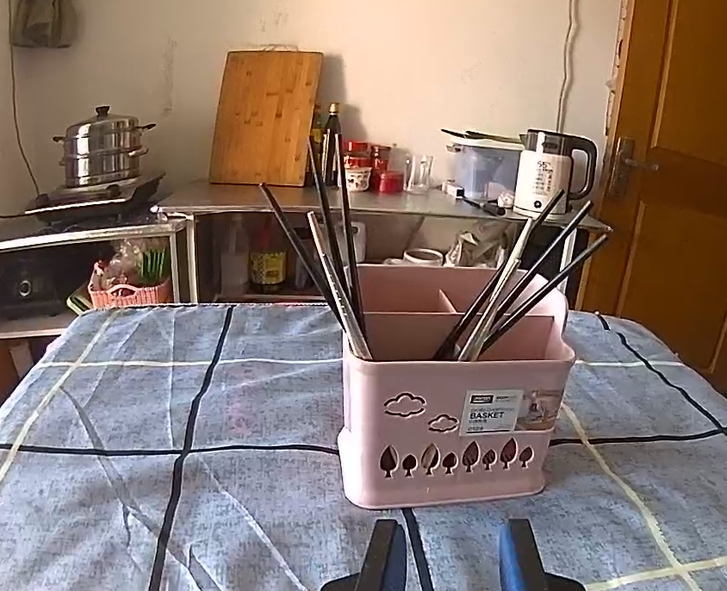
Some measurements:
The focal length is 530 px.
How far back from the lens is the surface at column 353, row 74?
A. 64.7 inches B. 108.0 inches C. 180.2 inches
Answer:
A.
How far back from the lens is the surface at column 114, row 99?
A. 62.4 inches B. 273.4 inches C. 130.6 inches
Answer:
A.
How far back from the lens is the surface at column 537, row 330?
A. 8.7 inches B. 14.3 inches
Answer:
B.
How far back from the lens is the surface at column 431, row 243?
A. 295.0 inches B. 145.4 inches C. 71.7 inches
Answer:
C.
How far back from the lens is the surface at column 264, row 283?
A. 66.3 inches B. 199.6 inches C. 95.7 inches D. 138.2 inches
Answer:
A.
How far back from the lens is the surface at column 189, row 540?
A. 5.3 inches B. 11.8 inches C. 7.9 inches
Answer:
B.
